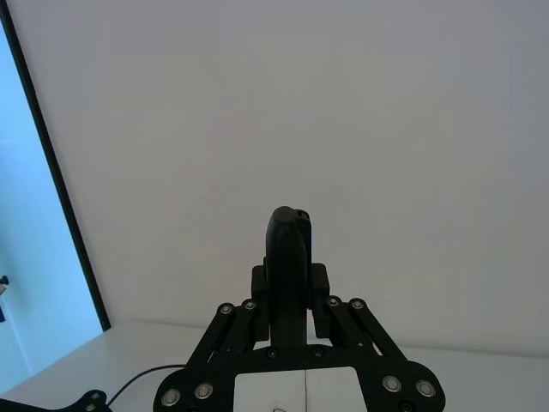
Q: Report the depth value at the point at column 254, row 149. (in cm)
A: 57.4 centimetres from the camera.
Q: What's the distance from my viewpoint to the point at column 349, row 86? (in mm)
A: About 489 millimetres.
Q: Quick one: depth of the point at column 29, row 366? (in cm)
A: Around 121.8 centimetres.
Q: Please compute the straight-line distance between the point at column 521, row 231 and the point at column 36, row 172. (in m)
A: About 1.086 metres, straight-line.
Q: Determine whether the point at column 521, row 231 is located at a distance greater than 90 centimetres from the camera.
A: no
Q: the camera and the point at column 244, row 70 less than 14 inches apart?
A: no
